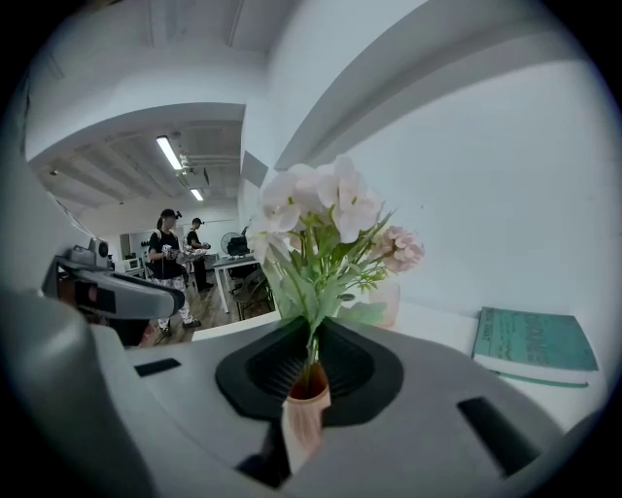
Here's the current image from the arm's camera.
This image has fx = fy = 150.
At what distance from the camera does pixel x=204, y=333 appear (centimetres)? Approx. 33.8 cm.
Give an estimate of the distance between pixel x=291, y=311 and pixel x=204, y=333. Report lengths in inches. Approx. 17.2 in.
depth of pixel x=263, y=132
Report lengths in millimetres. Approx. 865 mm.
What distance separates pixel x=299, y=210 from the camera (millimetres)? Approx. 99 mm.
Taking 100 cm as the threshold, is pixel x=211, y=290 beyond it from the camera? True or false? True.
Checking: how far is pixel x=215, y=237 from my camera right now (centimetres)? Approx. 493.5 cm.
